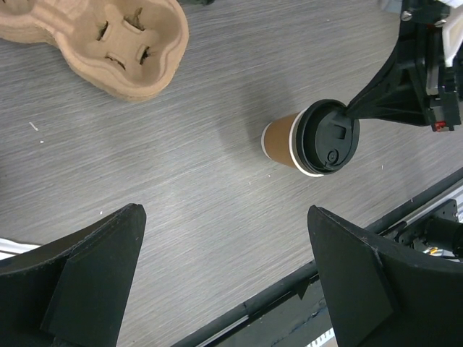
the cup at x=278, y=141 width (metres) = 0.079
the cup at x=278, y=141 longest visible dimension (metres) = 0.114
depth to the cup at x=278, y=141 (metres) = 0.365
